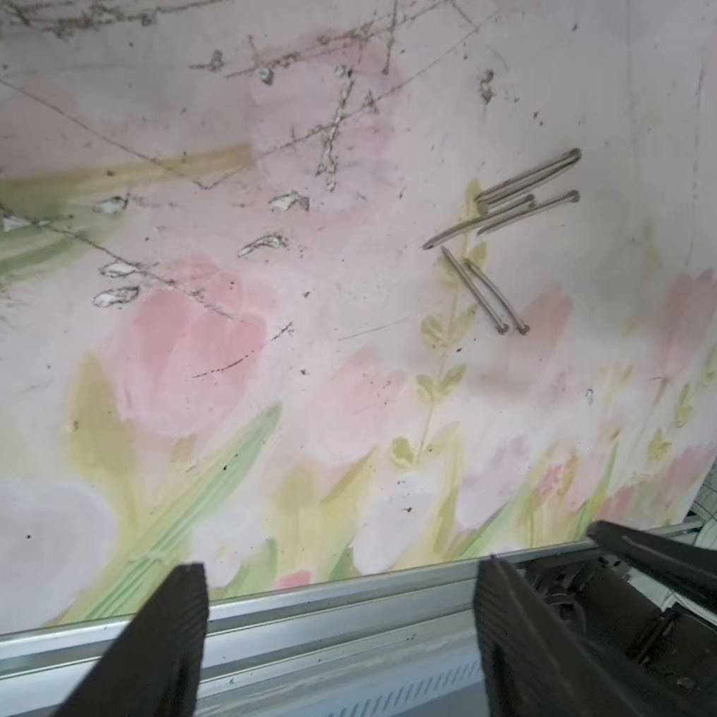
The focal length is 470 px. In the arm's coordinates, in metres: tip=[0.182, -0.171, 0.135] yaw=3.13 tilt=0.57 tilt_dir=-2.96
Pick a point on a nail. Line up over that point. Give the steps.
Nail: pixel (502, 327)
Spot straight below the gripper: (182, 359)
Error right in the image ≈ 0.186 m
Error up in the image ≈ -0.026 m, ignoring height (the point only appears above the landing spot because of the viewpoint)
Image right, in the arm's axes = (cos(yaw), sin(yaw)) = (cos(3.13), sin(3.13)) = (-1.000, 0.012)
Image up, in the arm's axes = (-sin(yaw), cos(yaw)) = (-0.012, -1.000)
Move = error right × image right + error up × image up = 0.186 × (-1.000, 0.012) + (-0.026) × (-0.012, -1.000) = (-0.186, 0.028) m
New position = tip + move = (0.182, -0.171) + (-0.186, 0.028) = (-0.004, -0.143) m
Length of the move = √((-0.186)² + 0.028²) = 0.188 m
Already lined up (within 0.02 m)? 0.188 ≥ 0.02, so no
